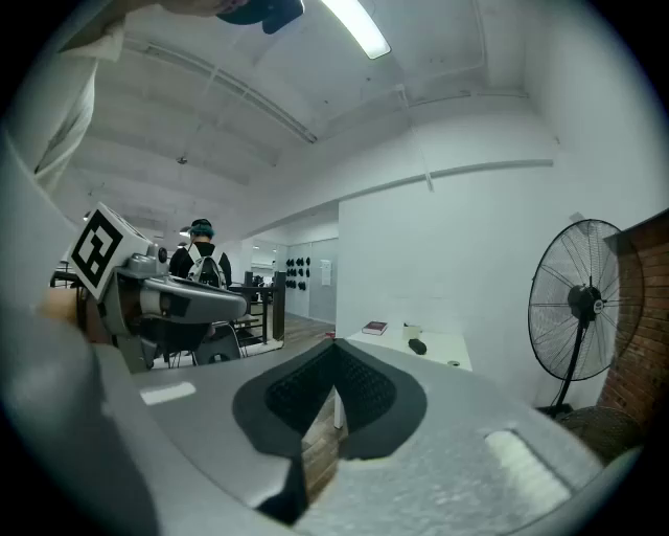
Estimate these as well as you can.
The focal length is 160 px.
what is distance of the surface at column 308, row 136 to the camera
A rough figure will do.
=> 195 cm from the camera.
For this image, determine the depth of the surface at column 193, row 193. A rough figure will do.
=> Somewhere near 337 cm.
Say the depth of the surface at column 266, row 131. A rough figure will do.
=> Roughly 201 cm.
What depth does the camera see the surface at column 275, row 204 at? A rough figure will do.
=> The surface at column 275, row 204 sits about 249 cm away.
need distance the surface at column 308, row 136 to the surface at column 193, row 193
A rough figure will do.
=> About 390 cm apart.
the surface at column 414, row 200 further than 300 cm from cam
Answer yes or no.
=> No.
